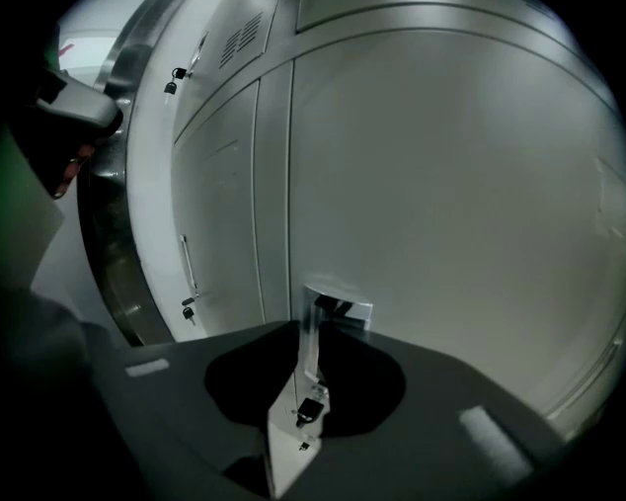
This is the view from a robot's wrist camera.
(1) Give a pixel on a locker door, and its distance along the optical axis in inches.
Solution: (308, 343), 4.4 inches
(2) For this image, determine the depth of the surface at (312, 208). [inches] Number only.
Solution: 2.9
